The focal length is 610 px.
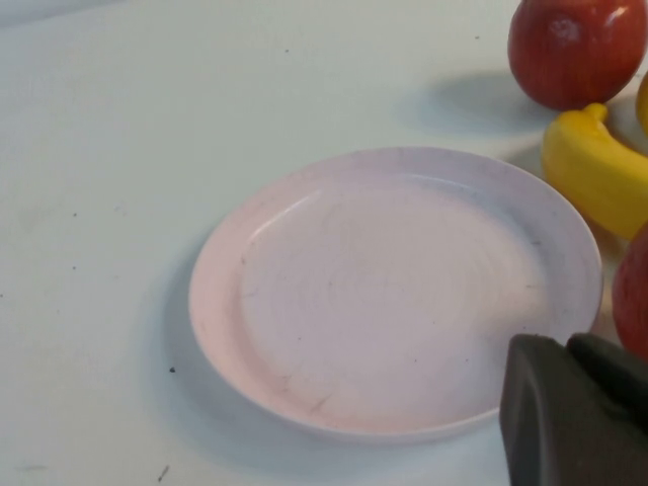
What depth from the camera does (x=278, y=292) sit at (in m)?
0.306

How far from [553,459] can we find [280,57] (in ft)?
1.587

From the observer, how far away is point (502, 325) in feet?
0.893

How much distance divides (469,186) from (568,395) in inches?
10.37

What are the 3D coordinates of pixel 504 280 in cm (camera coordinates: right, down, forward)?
(8.7, 1.1, 29.2)

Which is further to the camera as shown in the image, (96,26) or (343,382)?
(96,26)

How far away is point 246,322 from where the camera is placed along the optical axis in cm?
29.3

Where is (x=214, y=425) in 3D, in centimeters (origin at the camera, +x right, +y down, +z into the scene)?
(-4.4, 7.1, 25.8)

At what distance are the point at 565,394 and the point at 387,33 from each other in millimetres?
474

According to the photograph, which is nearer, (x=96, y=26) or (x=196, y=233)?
(x=196, y=233)

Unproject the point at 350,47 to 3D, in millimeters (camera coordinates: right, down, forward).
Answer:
(25, -172, 506)

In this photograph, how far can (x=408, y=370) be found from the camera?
0.859ft

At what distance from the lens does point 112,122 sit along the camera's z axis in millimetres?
469

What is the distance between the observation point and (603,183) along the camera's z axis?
29.0 cm

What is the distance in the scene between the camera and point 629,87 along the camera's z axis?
40.0cm

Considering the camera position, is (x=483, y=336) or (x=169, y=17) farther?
(x=169, y=17)

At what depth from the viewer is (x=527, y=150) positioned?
1.207 feet

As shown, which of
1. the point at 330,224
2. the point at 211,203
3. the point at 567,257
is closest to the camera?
the point at 567,257

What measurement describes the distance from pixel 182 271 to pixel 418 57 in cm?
26.3

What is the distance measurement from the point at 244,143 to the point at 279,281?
0.145 meters

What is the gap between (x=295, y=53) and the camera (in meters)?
0.513

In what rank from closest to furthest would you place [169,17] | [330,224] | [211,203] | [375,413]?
[375,413] < [330,224] < [211,203] < [169,17]

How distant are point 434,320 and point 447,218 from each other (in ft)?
0.236
